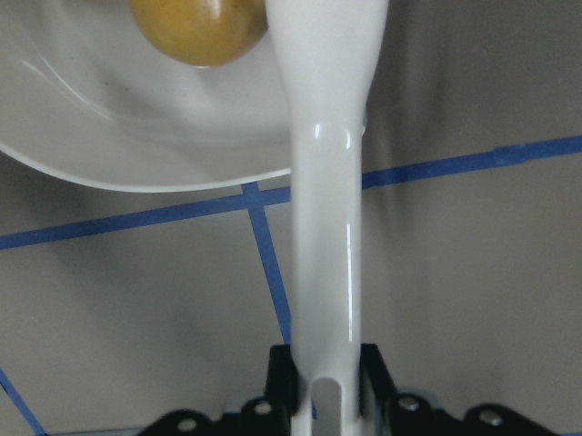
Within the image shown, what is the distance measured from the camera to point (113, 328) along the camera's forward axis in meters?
0.30

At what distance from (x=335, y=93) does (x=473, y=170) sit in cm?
14.1

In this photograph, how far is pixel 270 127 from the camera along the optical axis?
22.3cm

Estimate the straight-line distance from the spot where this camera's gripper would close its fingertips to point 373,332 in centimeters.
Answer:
14.1

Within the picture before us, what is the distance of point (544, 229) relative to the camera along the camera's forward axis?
0.25 m

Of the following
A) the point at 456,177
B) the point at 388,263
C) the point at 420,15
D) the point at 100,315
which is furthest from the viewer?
the point at 100,315

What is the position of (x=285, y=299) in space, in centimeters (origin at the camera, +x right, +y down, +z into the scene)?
(-0.7, 5.7, 28.3)

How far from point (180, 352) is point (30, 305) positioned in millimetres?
110

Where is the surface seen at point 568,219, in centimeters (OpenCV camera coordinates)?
(16.0, 0.2, 24.6)

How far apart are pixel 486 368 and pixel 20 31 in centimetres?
35.2

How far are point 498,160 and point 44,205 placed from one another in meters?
0.27

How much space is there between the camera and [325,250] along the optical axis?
0.426 feet

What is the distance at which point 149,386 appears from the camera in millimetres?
327

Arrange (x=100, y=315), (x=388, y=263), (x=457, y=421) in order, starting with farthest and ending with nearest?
(x=100, y=315), (x=388, y=263), (x=457, y=421)

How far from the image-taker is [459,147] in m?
0.23

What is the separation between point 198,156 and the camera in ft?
0.73

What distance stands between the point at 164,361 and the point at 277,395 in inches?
8.80

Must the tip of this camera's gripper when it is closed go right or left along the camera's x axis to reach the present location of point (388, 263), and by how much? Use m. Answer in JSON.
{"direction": "right", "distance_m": 0.047}

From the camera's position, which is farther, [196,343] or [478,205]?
[196,343]

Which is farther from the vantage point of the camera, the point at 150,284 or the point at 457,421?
the point at 150,284

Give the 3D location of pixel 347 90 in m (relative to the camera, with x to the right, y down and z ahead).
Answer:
(0.015, -0.037, 0.126)

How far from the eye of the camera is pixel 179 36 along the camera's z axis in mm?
165

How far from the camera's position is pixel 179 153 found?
22.3cm

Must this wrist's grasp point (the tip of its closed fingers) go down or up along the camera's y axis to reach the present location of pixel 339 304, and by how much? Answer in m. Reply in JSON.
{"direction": "up", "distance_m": 0.032}

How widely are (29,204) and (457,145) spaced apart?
0.26 metres

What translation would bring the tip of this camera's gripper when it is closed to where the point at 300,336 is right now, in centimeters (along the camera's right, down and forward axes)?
(-1.0, -2.2, -2.6)

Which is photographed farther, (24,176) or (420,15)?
(24,176)
